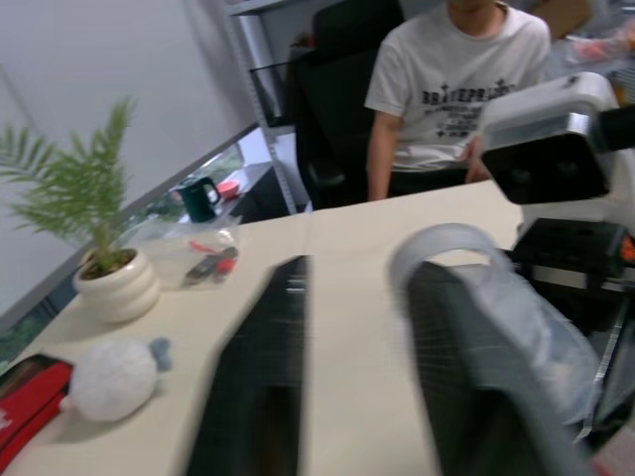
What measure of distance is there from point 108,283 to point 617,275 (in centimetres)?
50.4

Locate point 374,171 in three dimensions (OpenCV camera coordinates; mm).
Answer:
(159, -192, 1094)

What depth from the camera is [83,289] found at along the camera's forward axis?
0.482m

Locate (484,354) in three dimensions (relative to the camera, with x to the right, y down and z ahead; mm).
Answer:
(26, 18, 61)

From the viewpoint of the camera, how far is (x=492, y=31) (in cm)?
96.9

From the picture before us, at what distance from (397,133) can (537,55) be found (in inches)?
15.78

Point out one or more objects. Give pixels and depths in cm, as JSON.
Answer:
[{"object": "person", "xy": [446, 80], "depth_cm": 103.0}]

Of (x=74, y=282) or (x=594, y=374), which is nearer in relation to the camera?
(x=594, y=374)

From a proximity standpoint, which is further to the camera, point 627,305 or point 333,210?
point 333,210

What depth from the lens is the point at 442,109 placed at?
3.508 ft

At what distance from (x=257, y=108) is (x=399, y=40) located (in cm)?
71.0

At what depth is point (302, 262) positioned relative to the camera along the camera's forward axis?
10.0 centimetres

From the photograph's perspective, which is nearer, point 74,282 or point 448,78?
point 74,282

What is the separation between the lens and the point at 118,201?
19.37 inches

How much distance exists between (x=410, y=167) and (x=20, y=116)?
0.922 metres

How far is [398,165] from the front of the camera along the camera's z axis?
1134 millimetres

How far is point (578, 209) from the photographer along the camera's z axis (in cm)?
16.3

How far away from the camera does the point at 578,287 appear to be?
15.1 centimetres
